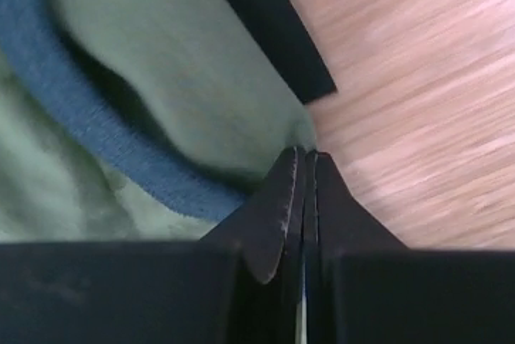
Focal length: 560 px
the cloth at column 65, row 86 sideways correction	left: 2.3 in
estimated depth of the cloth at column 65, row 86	5.4 in
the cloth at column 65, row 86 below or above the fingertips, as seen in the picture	above
